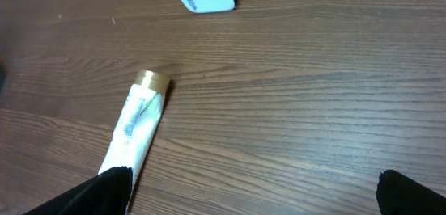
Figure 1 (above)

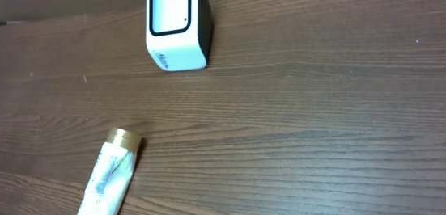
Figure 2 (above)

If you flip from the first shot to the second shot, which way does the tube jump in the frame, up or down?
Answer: Down.
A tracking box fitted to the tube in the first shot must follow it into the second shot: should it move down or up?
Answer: Down.
